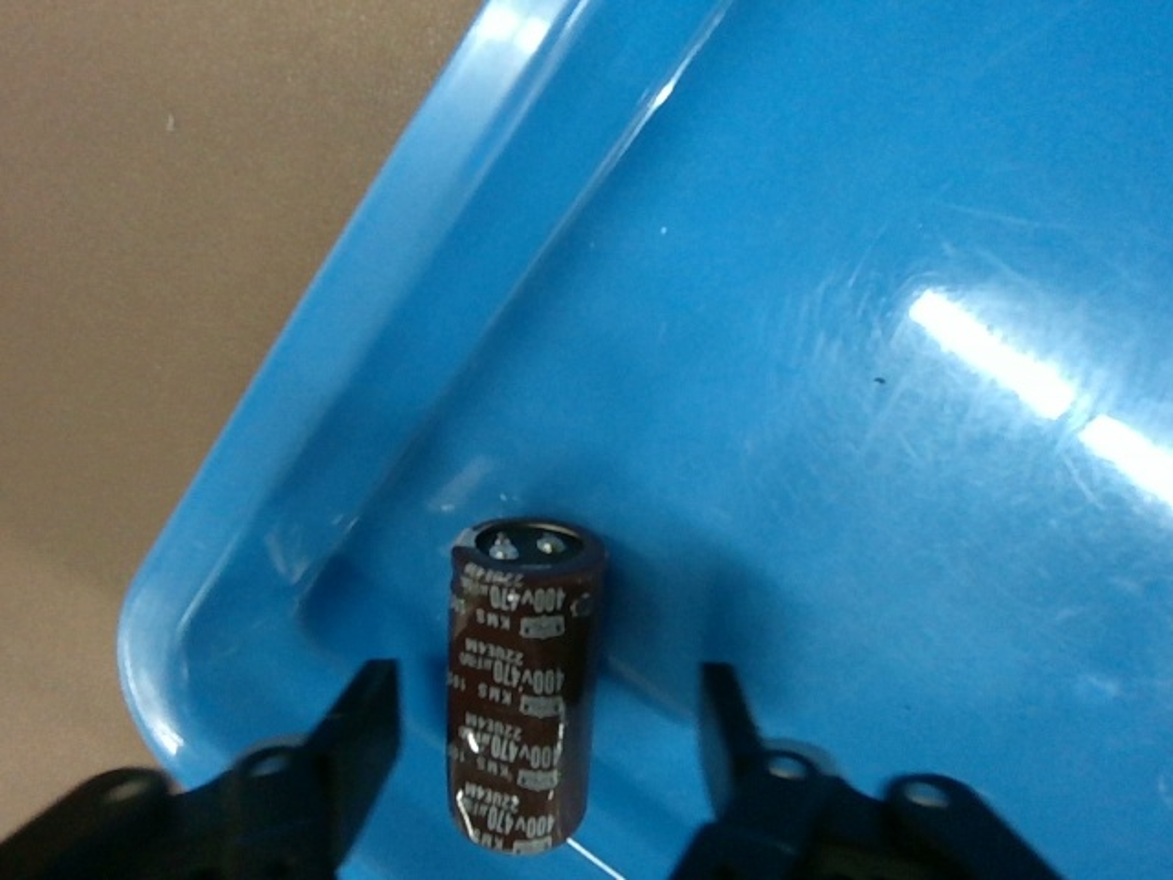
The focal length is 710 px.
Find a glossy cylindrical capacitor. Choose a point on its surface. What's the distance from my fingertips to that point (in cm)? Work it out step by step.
Where the fingertips would meet: at (547, 716), depth ~ 16.4 cm
Glossy cylindrical capacitor: at (526, 576), depth ~ 12.5 cm
Ahead = object depth - fingertip depth = 12.5 - 16.4 = -3.9 cm
Right of the fingertips ~ -0.1 cm
Down from the fingertips ~ -4.0 cm
Straight-line distance = sqrt(ahead**2 + right**2 + down**2) = sqrt((-3.9)**2 + (-0.1)**2 + (-4.0)**2) = 5.6 cm
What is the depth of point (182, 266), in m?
0.151
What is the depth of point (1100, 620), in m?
0.139
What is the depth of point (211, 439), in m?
0.160
